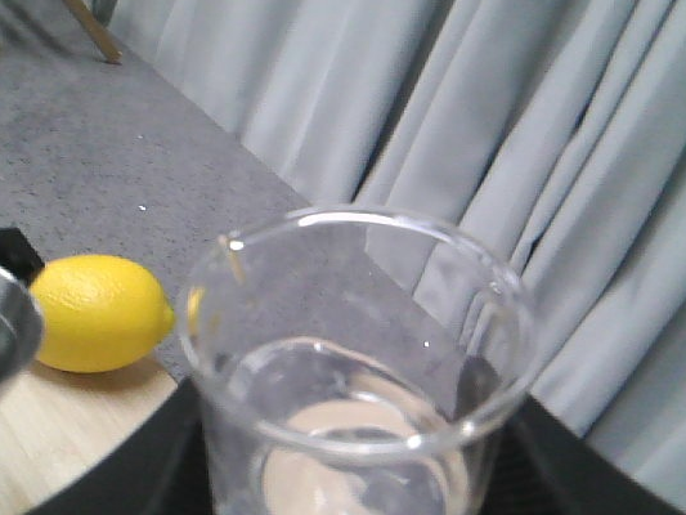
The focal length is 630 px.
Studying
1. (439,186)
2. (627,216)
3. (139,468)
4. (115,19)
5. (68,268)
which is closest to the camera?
(139,468)

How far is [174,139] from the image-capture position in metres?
0.726

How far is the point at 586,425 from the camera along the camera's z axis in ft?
1.911

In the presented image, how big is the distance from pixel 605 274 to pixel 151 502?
0.558 m

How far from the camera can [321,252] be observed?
113mm

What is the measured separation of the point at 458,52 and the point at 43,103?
427 millimetres

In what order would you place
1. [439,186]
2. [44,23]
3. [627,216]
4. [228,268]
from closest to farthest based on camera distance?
1. [228,268]
2. [627,216]
3. [439,186]
4. [44,23]

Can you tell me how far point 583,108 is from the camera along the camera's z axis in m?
0.537

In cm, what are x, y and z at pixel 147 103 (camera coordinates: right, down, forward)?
(-23.9, -18.8, 77.2)

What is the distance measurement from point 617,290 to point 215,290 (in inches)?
21.08

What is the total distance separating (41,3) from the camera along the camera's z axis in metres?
0.890

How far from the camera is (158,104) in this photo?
784 millimetres

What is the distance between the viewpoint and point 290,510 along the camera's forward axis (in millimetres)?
87

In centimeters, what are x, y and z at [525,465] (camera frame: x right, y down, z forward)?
(2.4, 2.7, 8.5)

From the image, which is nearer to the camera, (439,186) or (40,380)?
(40,380)

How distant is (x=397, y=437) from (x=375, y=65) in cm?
58.2

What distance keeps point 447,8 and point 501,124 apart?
0.134 meters

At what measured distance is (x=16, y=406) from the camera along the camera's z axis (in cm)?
34.1

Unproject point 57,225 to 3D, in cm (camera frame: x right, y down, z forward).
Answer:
(-22.7, -2.5, 50.7)

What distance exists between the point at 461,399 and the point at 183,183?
1.900 feet

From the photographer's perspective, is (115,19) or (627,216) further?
(115,19)

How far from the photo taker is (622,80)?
51.0 centimetres

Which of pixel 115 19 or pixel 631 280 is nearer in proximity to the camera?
pixel 631 280
